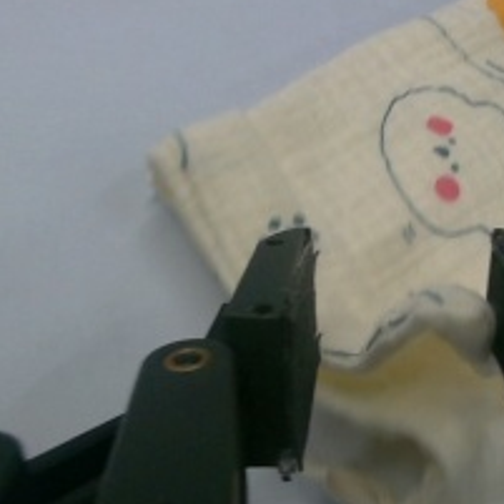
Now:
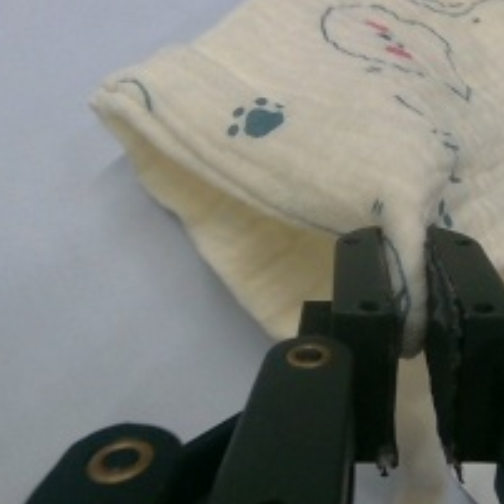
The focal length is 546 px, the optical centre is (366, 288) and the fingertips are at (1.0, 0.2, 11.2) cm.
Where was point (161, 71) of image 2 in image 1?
[209, 135]
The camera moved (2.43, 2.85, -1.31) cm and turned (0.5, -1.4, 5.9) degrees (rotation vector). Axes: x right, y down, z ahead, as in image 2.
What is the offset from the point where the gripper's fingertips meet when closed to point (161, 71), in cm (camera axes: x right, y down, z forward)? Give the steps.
In image 1: (209, 135)
Lens distortion: small
Corrected for the turn = (209, 135) rotated by (-0.5, 1.4, -5.9) degrees = (209, 157)
Shift in y = 157 − 71 = 86 px
Pixels from centre = 157 − 288 = -131 px
Depth = (focal length × move down − pixels from centre × move ahead) ÷ shift = (546 × 2.85 − (-131) × (-1.31)) ÷ 86 = (1556.1 − 171.61) ÷ 86 = 1384.49 ÷ 86 = 16.1 cm
Right of the camera = (x − centre x) × depth ÷ focal length = (161 − 366) × 16.1 ÷ 546 = -6.0 cm
Down from the camera = (y − centre y) × depth ÷ focal length = (71 − 288) × 16.1 ÷ 546 = -6.4 cm
Offset = (right, down, depth) − fingertips = (-6.0, -6.4, 16.1) − (1.0, 0.2, 11.2) = (-7.0, -6.6, 4.9) cm
If I closed now, would that point be between the fingertips? no
